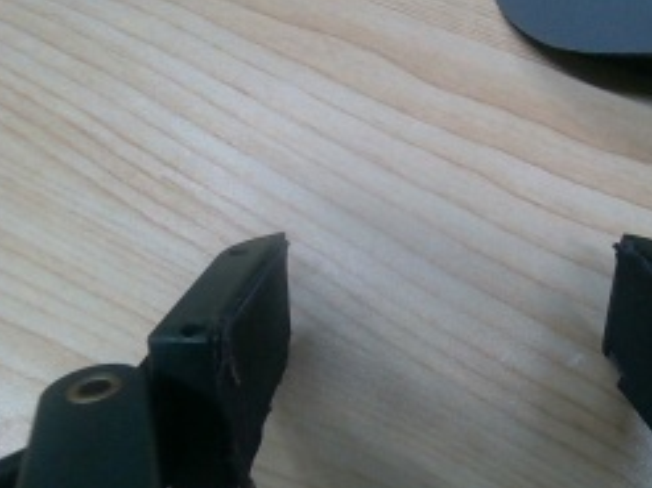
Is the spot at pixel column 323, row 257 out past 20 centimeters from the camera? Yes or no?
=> no
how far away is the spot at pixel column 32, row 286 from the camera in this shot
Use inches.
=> 4.9 inches
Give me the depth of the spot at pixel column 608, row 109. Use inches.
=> 5.2 inches
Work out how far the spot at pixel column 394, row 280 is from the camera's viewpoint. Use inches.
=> 4.5 inches
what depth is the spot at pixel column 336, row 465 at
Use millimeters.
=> 98 millimeters
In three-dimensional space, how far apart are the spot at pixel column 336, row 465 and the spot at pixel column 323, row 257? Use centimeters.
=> 4.1 centimeters
